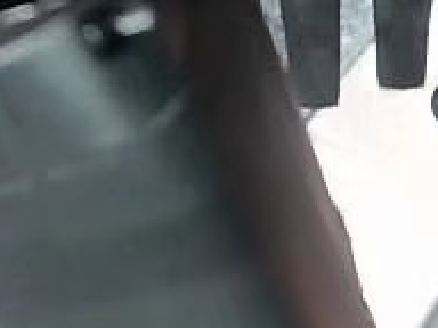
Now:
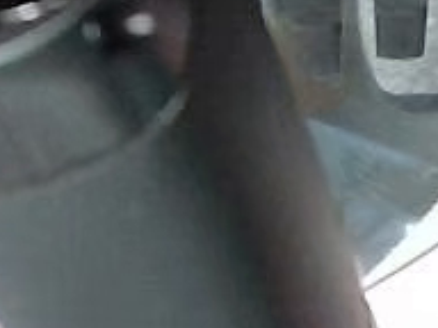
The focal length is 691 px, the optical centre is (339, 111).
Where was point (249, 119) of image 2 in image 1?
on the gripper
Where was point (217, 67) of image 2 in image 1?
on the gripper
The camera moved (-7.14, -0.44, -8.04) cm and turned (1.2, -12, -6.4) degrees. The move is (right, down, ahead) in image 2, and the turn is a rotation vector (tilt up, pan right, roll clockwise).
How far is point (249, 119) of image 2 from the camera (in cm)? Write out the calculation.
In image 1: it moves with the camera, so can't triangulate
Depth by eye ≈ 6.5 cm
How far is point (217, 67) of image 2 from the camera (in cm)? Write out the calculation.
In image 1: it moves with the camera, so can't triangulate
Depth by eye ≈ 6.1 cm
